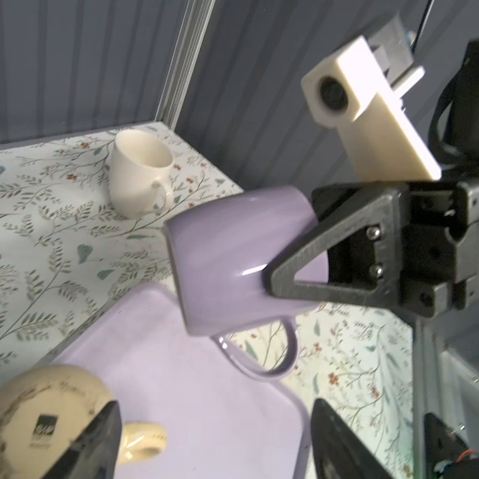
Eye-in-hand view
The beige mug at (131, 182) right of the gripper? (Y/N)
N.
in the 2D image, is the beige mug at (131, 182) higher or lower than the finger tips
Higher.
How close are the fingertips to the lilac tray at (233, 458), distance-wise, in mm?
242
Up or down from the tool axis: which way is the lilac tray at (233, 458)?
down
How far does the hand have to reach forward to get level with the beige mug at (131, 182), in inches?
12.5
